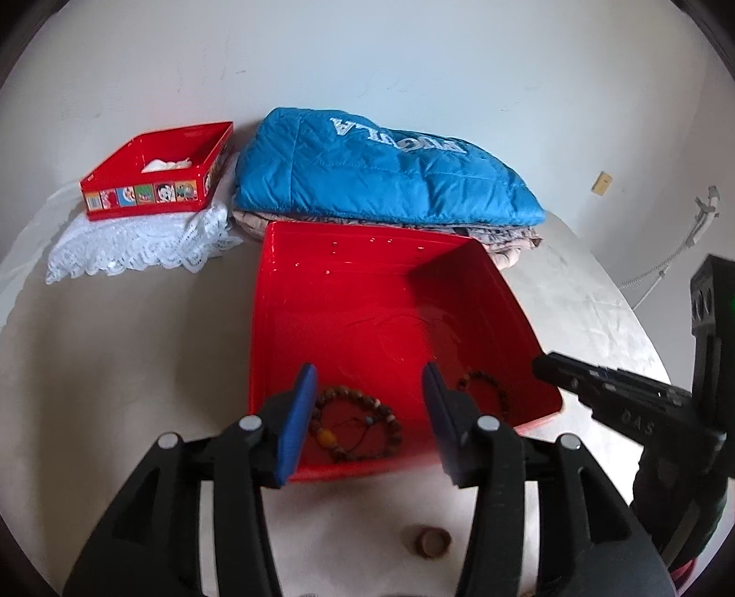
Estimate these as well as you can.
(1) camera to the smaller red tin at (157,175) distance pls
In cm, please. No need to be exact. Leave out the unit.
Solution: 28
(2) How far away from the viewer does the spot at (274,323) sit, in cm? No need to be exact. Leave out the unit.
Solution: 27
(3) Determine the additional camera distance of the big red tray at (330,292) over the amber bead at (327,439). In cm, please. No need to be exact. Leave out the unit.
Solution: 12
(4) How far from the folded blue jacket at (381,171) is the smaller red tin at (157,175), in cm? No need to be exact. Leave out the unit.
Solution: 30
